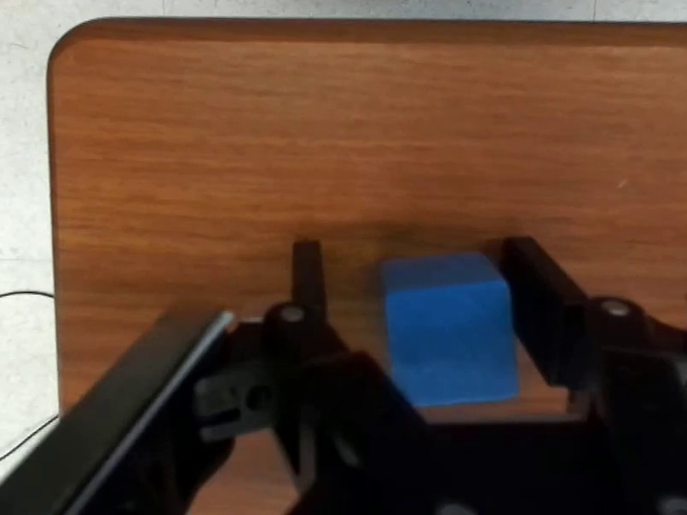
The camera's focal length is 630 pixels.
Question: open gripper how much for the blue block?
Answer: 3.0cm

